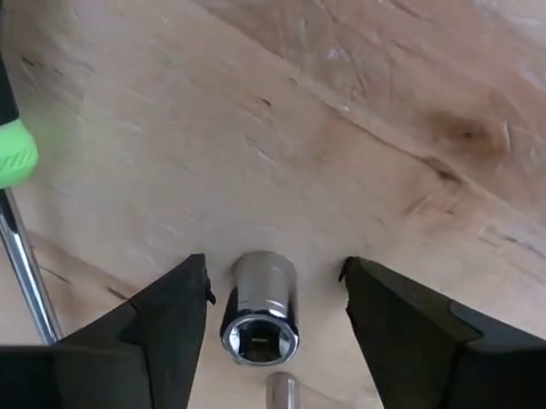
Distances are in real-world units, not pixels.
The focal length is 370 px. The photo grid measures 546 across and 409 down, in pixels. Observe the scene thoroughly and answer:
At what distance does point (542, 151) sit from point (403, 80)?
1.55 inches

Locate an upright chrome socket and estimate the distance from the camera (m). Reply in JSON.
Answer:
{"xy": [259, 309], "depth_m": 0.094}

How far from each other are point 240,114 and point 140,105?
2.5 cm

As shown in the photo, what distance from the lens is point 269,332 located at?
97 mm

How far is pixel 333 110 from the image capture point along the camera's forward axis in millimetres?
91

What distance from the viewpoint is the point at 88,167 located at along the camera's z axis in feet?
0.32

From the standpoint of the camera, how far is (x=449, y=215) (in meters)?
0.10

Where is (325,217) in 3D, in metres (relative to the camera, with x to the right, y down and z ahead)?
(0.014, 0.004, 0.103)

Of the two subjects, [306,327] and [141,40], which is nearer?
[141,40]

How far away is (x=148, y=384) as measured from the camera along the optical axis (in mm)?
58

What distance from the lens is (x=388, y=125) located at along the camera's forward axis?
0.302 feet

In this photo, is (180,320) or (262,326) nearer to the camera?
(180,320)

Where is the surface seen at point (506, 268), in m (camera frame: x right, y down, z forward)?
(0.066, 0.018, 0.108)

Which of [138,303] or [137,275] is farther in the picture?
[137,275]

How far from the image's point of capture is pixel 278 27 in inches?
3.28

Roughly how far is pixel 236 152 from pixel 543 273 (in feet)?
0.30

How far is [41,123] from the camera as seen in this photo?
9.3cm

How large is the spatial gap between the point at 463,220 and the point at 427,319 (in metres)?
0.04
